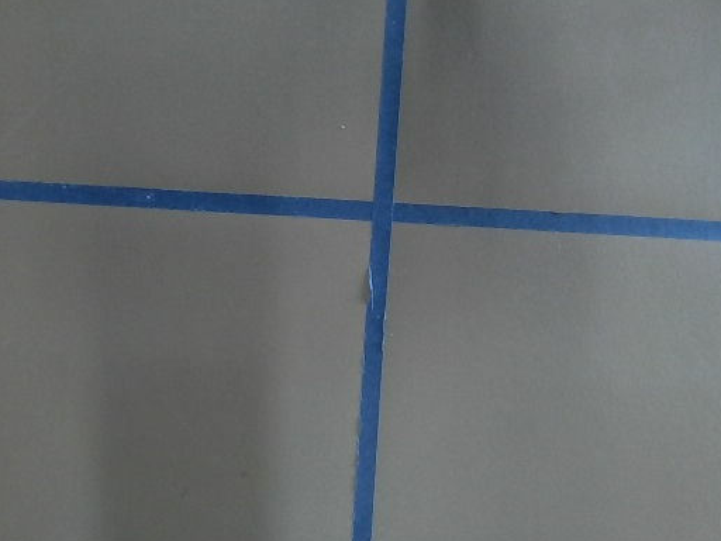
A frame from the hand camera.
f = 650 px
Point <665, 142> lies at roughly 33.0 centimeters from the camera.
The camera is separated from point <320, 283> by 32.9 centimeters.
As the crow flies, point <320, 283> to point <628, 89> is 18.3 centimeters.
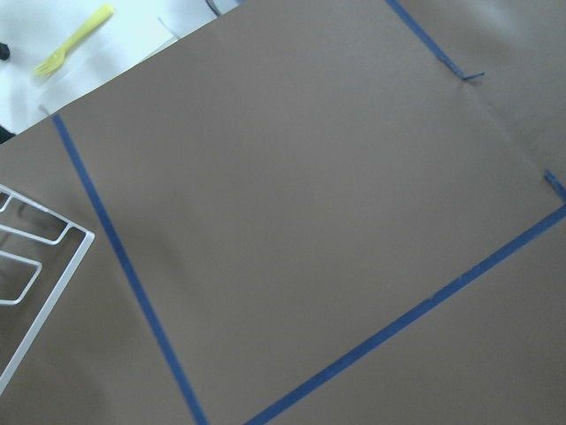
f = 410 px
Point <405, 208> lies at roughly 40.4 centimeters from the camera.
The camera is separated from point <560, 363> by 35.4 centimeters.
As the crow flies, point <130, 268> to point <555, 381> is 39.8 centimeters.
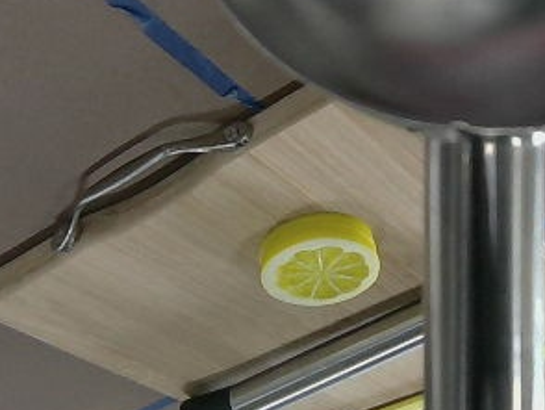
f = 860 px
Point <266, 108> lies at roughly 38.5 centimeters from the camera.
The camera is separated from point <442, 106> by 12.2 centimeters.
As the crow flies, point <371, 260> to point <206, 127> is 10.7 centimeters.
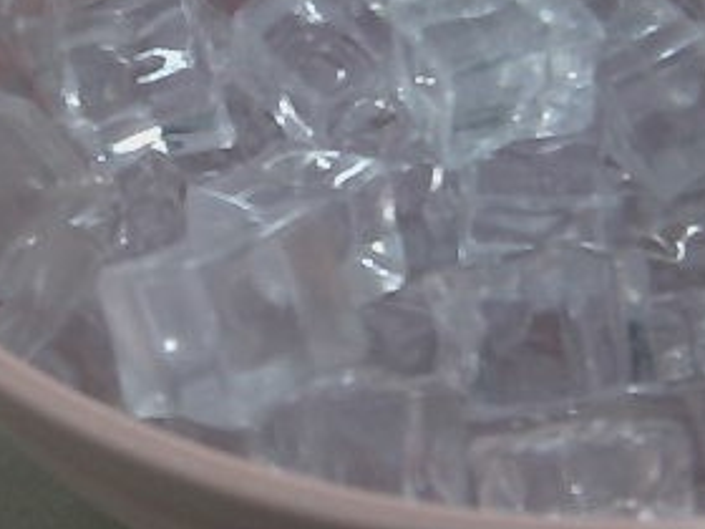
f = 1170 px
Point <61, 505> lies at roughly 20.8 centimeters from the camera.
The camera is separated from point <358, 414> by 14.1 centimeters.
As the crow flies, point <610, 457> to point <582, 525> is 3.6 centimeters.
